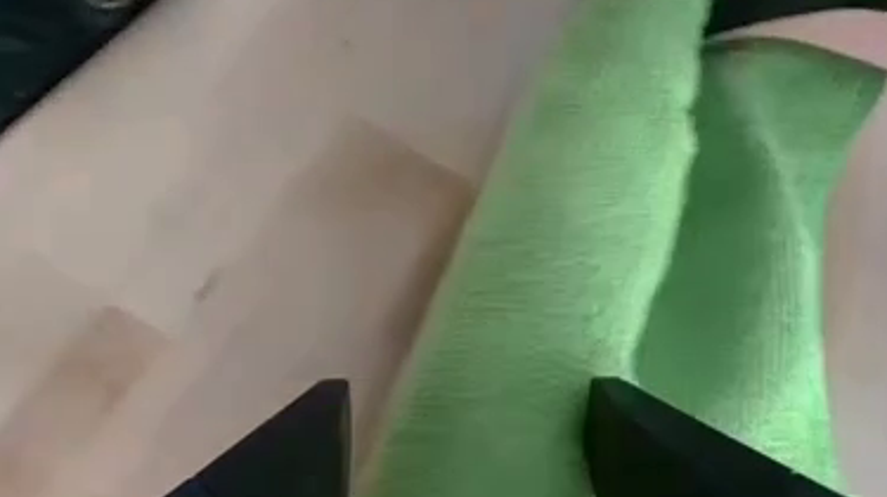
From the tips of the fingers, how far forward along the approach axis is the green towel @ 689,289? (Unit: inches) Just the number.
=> 2.1
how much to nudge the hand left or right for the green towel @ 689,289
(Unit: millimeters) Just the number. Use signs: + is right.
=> +47
